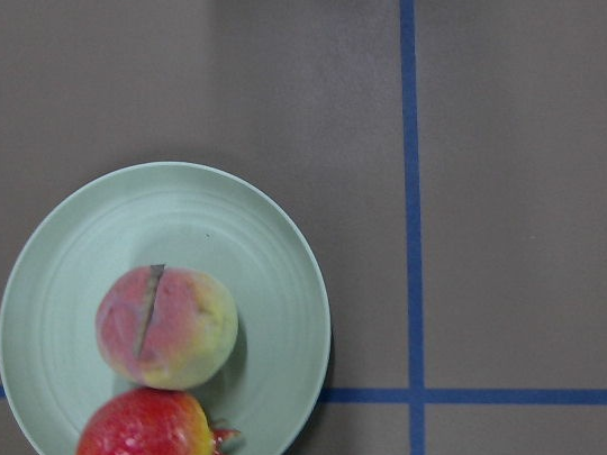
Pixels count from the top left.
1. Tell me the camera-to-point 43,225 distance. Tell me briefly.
About 0.361m from the camera.
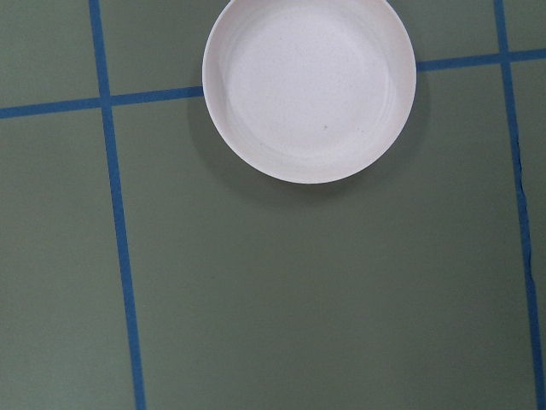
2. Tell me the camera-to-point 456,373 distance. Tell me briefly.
About 0.405m from the camera.
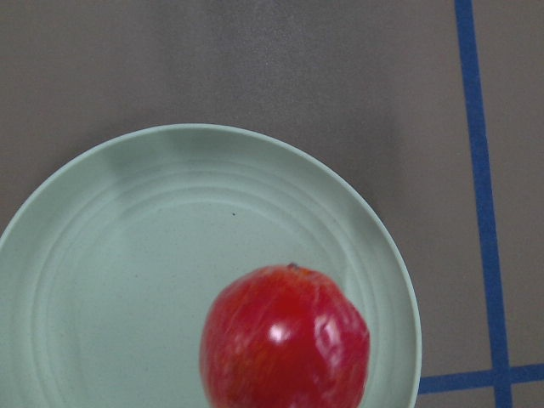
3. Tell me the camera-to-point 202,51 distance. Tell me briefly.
About 0.224m from the camera.
